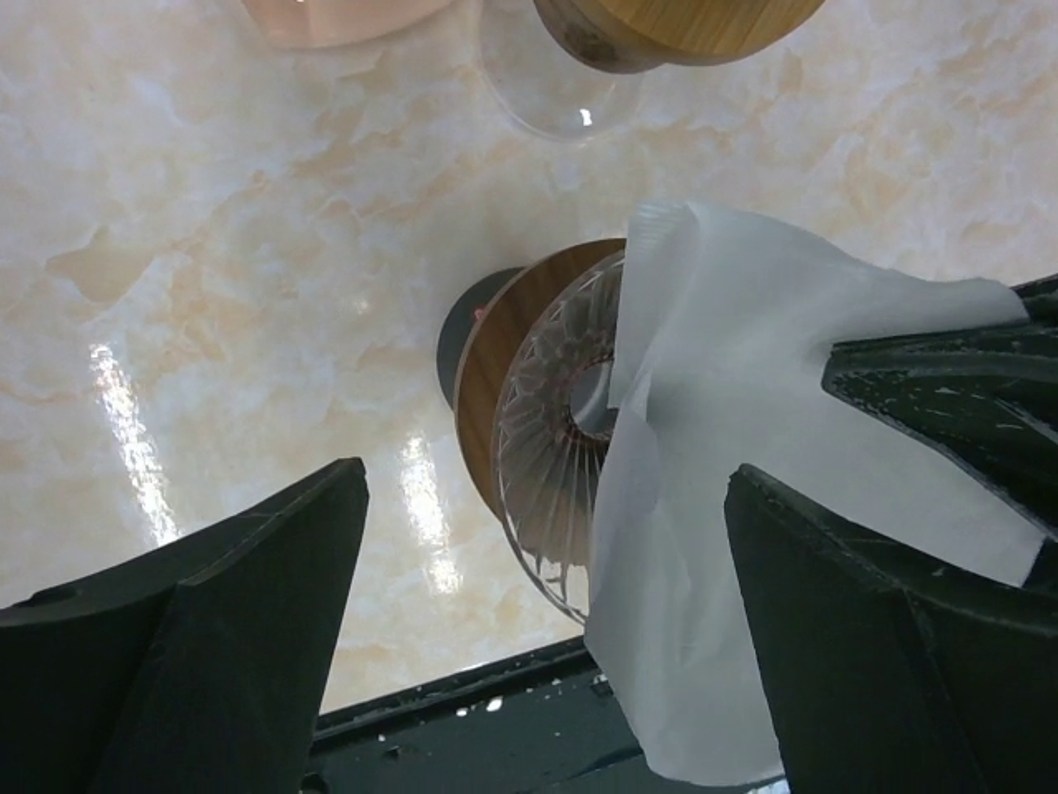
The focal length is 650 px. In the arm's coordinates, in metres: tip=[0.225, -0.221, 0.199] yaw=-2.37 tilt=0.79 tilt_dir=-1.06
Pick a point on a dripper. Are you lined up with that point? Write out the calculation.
Dripper: at (554, 439)
Spot straight below the gripper: (456, 396)
Gap right in the picture ≈ 0.012 m
Gap up in the picture ≈ 0.002 m
Picture right, in the arm's axes = (cos(yaw), sin(yaw)) = (cos(-2.37), sin(-2.37)) = (-0.717, -0.697)
Picture up, in the arm's axes = (-sin(yaw), cos(yaw)) = (0.697, -0.717)
Move = gap right × picture right + gap up × picture up = 0.012 × (-0.717, -0.697) + 0.002 × (0.697, -0.717) = (-0.007, -0.010) m
New position = tip + move = (0.225, -0.221) + (-0.007, -0.010) = (0.218, -0.231) m
Distance to move = √((-0.007)² + (-0.010)²) = 0.012 m
Lined up (within 0.02 m)? 0.012 < 0.02, so yes
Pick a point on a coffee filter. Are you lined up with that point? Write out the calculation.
Coffee filter: at (721, 475)
Spot straight below the gripper: (456, 396)
Gap right in the picture ≈ 0.040 m
Gap up in the picture ≈ 0.001 m
Picture right, in the arm's axes = (cos(yaw), sin(yaw)) = (cos(-2.37), sin(-2.37)) = (-0.717, -0.697)
Picture up, in the arm's axes = (-sin(yaw), cos(yaw)) = (0.697, -0.717)
Move = gap right × picture right + gap up × picture up = 0.040 × (-0.717, -0.697) + 0.001 × (0.697, -0.717) = (-0.028, -0.029) m
New position = tip + move = (0.225, -0.221) + (-0.028, -0.029) = (0.197, -0.250) m
Distance to move = √((-0.028)² + (-0.029)²) = 0.040 m
Lined up (within 0.02 m)? 0.040 ≥ 0.02, so no
